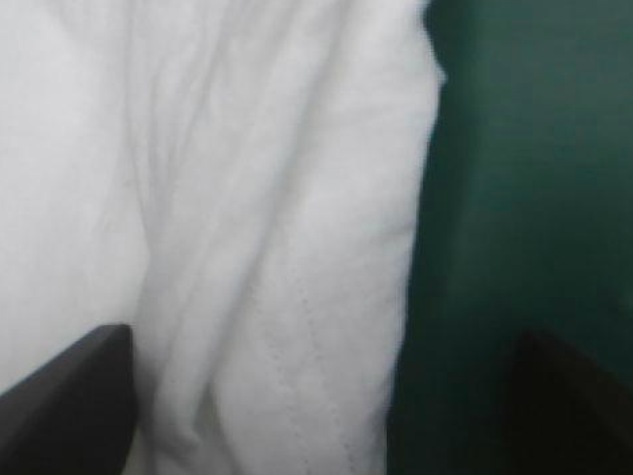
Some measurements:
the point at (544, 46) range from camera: 0.12 meters
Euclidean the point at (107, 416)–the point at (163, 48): 0.07 meters
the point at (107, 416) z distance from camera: 0.11 meters
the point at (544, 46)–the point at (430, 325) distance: 0.06 meters
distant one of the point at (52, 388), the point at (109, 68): the point at (109, 68)
